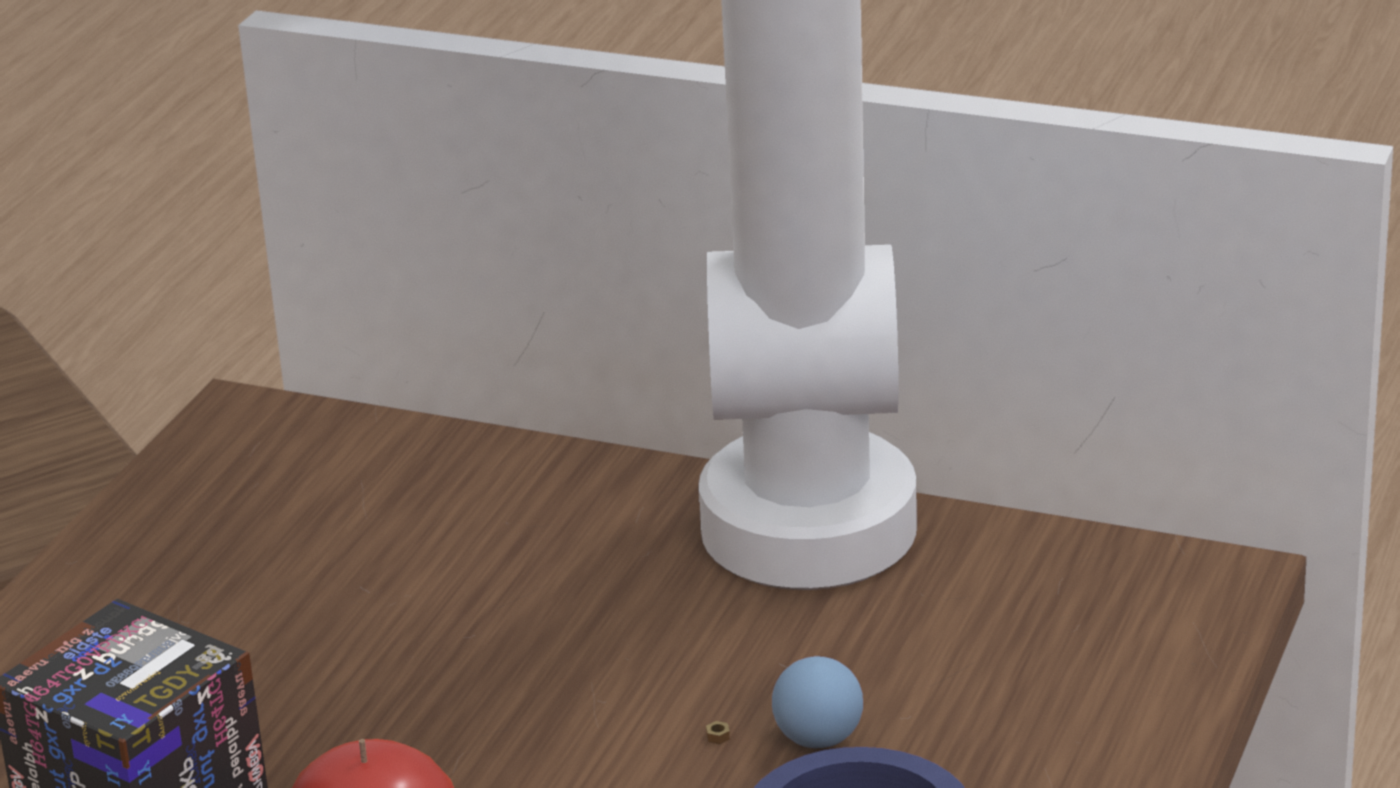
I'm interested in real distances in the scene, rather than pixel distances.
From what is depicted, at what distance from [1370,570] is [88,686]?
202.4cm

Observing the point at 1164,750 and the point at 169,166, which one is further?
the point at 169,166

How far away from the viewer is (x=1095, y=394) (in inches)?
65.92

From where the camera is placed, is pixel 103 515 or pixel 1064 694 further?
pixel 103 515

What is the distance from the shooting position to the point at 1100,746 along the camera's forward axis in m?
1.445

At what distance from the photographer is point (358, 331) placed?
5.998 ft

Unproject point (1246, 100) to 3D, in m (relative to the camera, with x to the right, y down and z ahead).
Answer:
(0.665, -0.357, 4.044)

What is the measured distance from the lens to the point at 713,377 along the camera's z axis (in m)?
1.513

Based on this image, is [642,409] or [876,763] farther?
[642,409]

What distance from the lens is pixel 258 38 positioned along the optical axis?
1756mm

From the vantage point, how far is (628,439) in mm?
1797

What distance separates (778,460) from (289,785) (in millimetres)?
276

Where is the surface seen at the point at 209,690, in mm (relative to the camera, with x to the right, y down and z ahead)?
(-195, 118, 1323)

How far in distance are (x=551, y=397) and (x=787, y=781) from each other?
454mm

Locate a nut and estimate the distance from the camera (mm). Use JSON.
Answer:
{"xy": [717, 732], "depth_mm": 1466}

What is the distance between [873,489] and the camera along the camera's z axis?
5.151 ft

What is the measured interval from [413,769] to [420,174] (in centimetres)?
49.7

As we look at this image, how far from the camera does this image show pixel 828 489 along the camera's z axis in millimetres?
1556
